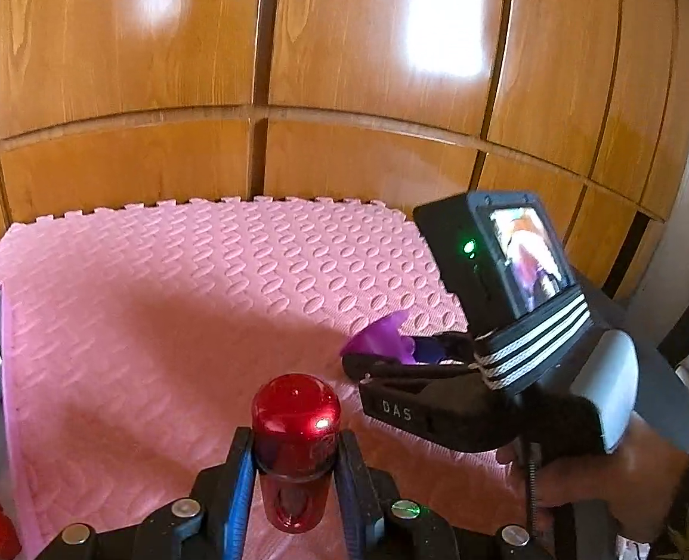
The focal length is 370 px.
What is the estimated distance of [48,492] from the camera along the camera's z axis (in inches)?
4.74

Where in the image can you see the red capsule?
(294, 432)

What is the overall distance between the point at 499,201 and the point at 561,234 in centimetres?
82.1

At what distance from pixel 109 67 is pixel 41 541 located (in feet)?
1.615

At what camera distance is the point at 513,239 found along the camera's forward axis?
0.136m

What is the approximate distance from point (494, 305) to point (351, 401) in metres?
0.135

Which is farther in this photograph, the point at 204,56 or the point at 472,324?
the point at 204,56

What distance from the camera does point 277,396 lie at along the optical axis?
0.339 feet

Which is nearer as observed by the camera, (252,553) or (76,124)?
(252,553)

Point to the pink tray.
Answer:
(9, 343)

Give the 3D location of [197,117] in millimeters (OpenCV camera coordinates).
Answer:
(-183, -223, 425)

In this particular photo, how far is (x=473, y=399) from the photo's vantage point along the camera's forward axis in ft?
0.447

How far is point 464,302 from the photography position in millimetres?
138

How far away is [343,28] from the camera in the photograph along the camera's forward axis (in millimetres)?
425

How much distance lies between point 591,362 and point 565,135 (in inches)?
29.38

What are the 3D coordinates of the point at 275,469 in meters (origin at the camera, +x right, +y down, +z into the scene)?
(-0.020, 0.056, 0.097)

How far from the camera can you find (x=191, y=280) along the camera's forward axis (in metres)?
0.311

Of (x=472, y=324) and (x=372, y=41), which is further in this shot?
(x=372, y=41)

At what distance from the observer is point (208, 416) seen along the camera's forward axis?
196 mm
